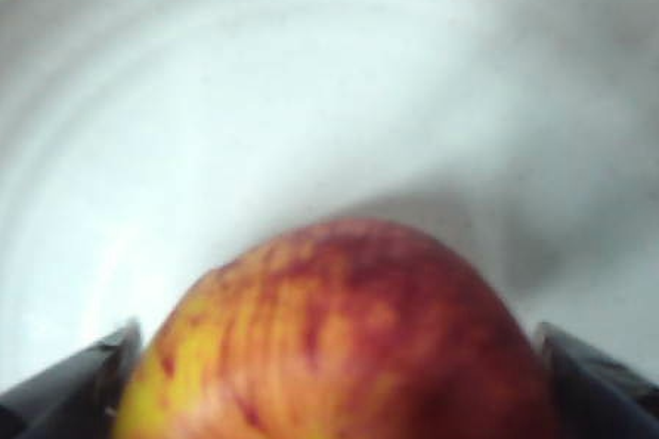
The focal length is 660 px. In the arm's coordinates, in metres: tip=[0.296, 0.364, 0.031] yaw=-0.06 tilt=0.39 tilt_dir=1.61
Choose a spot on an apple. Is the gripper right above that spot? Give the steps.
Apple: at (345, 395)
Spot straight below the gripper: (340, 342)
Offset right in the image ≈ 0.003 m
Offset up in the image ≈ 0.003 m
Image right, in the arm's axes = (cos(yaw), sin(yaw)) = (cos(-0.06), sin(-0.06)) = (0.998, -0.060)
Image up, in the arm's axes = (-sin(yaw), cos(yaw)) = (0.060, 0.998)
Move = offset right · image right + offset up · image up = 0.003 · (0.998, -0.060) + 0.003 · (0.060, 0.998) = (0.003, 0.003) m
Target = tip + move = (0.296, 0.364) + (0.003, 0.003) = (0.299, 0.367) m
Distance to move = √(0.003² + 0.003²) = 0.004 m
Lined up (within 0.02 m)? 0.004 < 0.02, so yes
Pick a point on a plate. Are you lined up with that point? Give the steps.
Plate: at (79, 84)
Spot straight below the gripper: (340, 342)
Offset right in the image ≈ -0.054 m
Offset up in the image ≈ 0.052 m
Image right, in the arm's axes = (cos(yaw), sin(yaw)) = (cos(-0.06), sin(-0.06)) = (0.998, -0.060)
Image up, in the arm's axes = (-sin(yaw), cos(yaw)) = (0.060, 0.998)
Move = offset right · image right + offset up · image up = -0.054 · (0.998, -0.060) + 0.052 · (0.060, 0.998) = (-0.051, 0.055) m
Target = tip + move = (0.296, 0.364) + (-0.051, 0.055) = (0.245, 0.419) m
Distance to move = √((-0.051)² + 0.055²) = 0.075 m
Lined up (within 0.02 m)? 0.075 ≥ 0.02, so no
